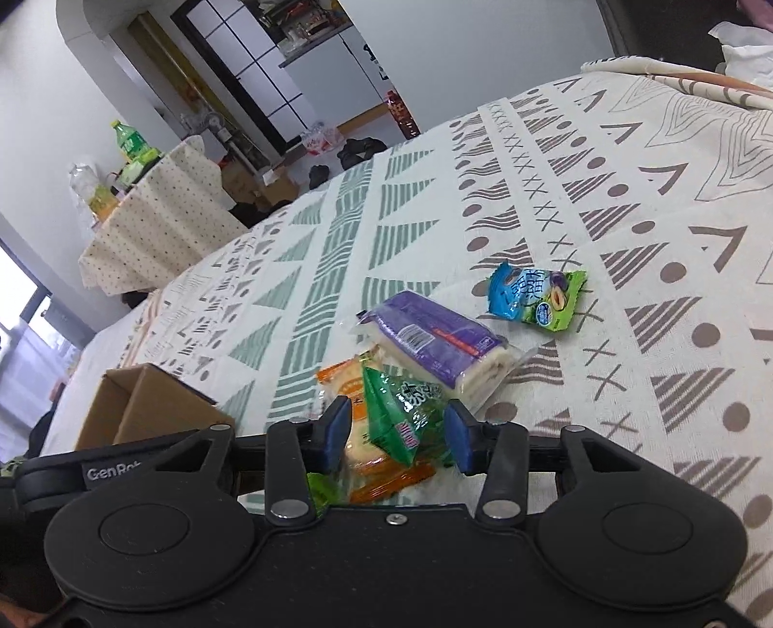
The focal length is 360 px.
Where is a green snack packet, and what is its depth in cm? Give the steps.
Location: (404, 406)
Edges: (403, 377), (405, 465)
Apparent size = √((405 - 403)² + (465 - 377)²) = 88 px
True size ≈ 4.0 cm
Distance = focal length · true size / apparent size = 360 · 4.0 / 88 = 16.4 cm
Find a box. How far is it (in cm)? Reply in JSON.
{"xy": [140, 402], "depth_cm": 20.3}
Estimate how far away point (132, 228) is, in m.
0.75
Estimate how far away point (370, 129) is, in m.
2.18
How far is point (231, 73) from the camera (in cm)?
242.2
